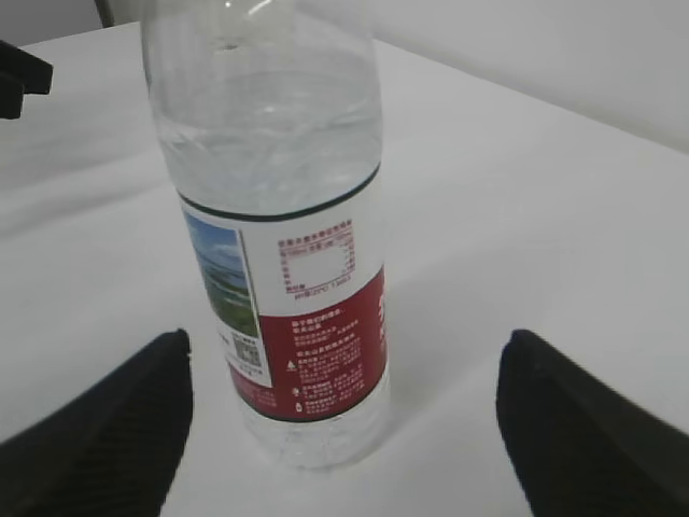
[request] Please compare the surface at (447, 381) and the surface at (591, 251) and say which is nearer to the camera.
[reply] It looks like the surface at (447, 381) is nearer.
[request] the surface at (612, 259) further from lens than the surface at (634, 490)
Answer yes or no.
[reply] Yes
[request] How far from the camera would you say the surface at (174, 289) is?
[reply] Around 30.7 centimeters.
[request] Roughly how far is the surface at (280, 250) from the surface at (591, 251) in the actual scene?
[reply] My estimate is 23.0 centimeters.
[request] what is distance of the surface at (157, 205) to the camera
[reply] Approximately 38.6 centimeters.
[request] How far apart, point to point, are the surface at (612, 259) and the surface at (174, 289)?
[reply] I'd say 25.0 centimeters.
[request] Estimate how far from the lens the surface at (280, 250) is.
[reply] It's roughly 14.2 centimeters from the lens.
